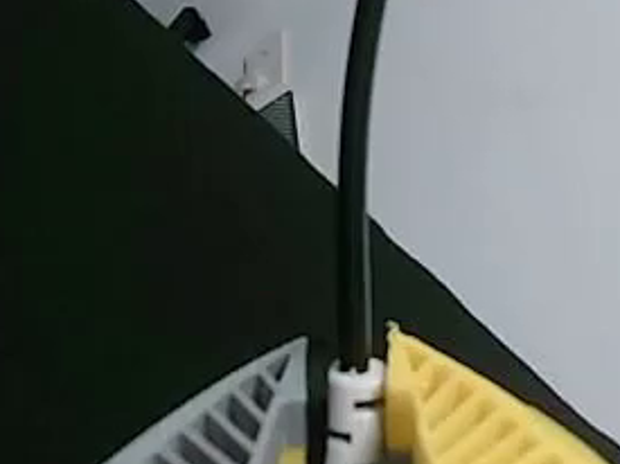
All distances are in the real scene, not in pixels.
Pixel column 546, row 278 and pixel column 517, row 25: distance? 29 centimetres.
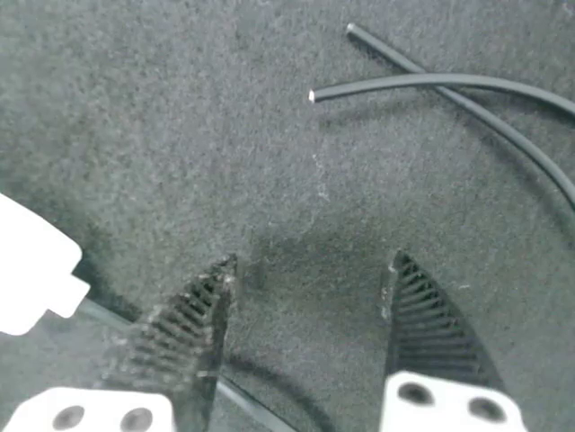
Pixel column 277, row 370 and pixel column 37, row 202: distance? 10 centimetres.
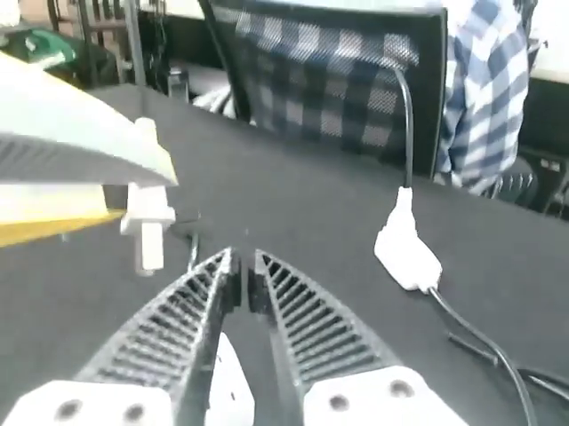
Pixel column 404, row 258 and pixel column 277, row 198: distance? 16 centimetres.
